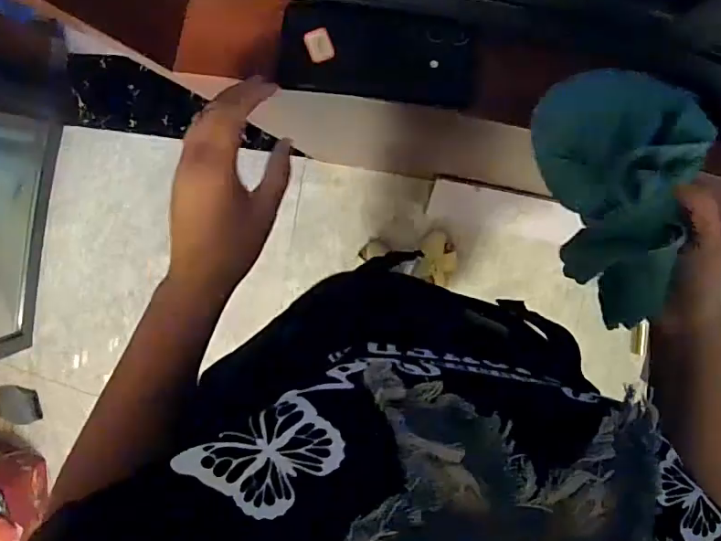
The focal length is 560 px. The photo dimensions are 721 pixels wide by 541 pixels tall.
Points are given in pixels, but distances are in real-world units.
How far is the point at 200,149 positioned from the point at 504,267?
1172 mm

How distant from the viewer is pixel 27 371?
1.52m

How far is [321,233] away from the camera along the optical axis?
144.6cm

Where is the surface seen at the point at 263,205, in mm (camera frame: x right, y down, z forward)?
(-67, -45, 384)

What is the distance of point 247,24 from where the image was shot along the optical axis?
0.44m

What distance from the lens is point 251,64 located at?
44.6 cm

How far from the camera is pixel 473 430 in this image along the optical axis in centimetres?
21.4

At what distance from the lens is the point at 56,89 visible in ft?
4.57

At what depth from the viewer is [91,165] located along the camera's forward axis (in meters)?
1.49

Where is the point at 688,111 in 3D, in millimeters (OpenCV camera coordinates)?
(204, -96, 295)

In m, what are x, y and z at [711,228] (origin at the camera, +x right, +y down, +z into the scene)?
(0.222, -0.024, 0.303)

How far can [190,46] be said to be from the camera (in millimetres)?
450

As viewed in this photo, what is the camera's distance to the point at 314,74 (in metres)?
0.45
